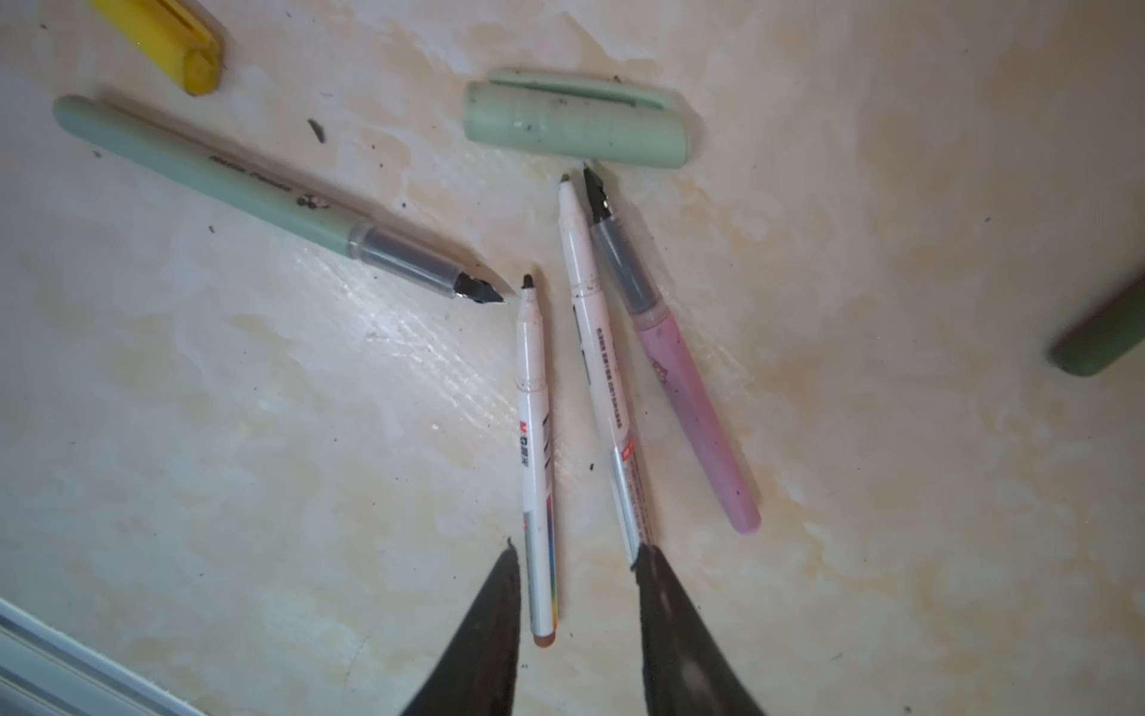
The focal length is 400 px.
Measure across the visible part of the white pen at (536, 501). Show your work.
True size ≈ 13.4 cm
Endpoints: (527, 274), (543, 646)
Size in pixels = √((543 - 527)² + (646 - 274)²) = 372 px
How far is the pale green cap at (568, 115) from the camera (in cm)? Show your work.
True size ≈ 5.6 cm
Endpoints: (464, 103), (686, 130)
Size in pixels = √((686 - 464)² + (130 - 103)²) = 224 px
Distance from the camera = focal length × true size / size in pixels = 400 × 5.6 / 224 = 10.0 cm
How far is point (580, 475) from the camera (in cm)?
14.2
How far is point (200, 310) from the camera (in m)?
0.127
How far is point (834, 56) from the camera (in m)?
0.104
